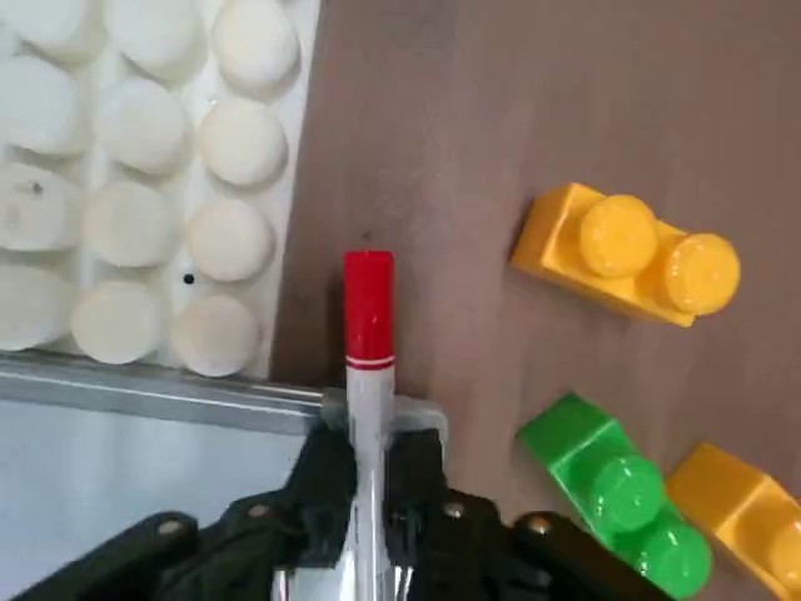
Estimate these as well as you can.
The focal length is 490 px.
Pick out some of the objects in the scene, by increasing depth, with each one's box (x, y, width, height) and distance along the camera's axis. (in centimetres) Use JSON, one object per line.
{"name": "white plastic container", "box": [0, 0, 320, 378], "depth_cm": 14.6}
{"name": "yellow toy block", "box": [512, 184, 228, 143], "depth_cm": 15.0}
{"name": "white bumpy tray", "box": [0, 0, 320, 378], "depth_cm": 15.7}
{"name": "green toy block", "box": [518, 393, 194, 205], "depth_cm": 15.8}
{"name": "yellow toy block", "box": [667, 443, 134, 158], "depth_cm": 18.4}

